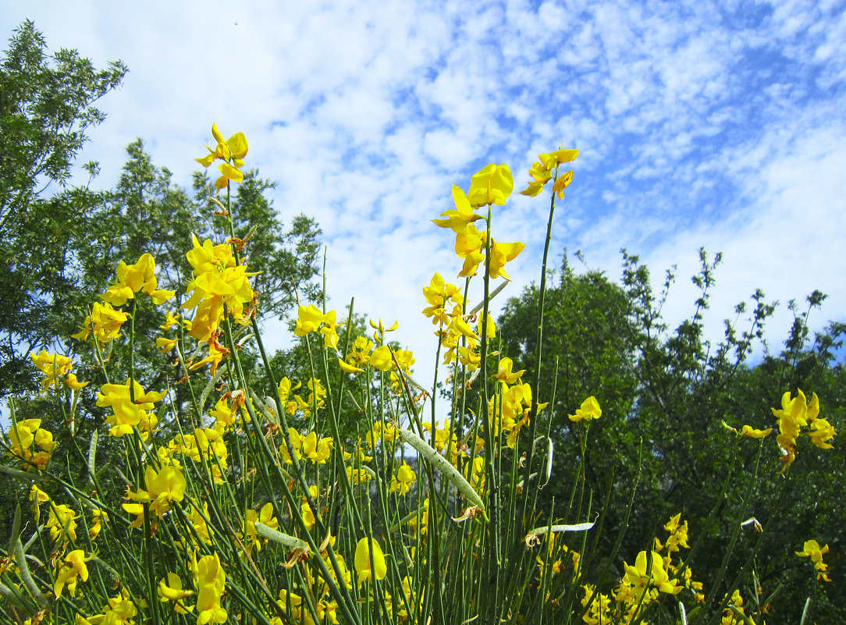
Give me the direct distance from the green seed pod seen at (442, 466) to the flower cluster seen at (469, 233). 147mm
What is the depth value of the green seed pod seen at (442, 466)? 335mm
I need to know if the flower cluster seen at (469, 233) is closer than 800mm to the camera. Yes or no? yes
